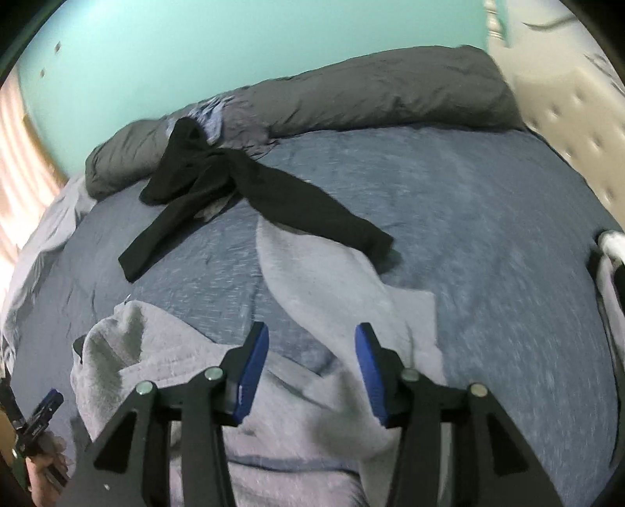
### The surface at (314, 239) is less than 100 millimetres from camera, true? (yes/no)
no

### Which of the surface at (231, 384) and the surface at (387, 319) is the camera farther from?
the surface at (387, 319)

### If I'm looking through this camera, how far away is the surface at (169, 395)? A rough figure will do. Don't use digits.
sixty-six millimetres

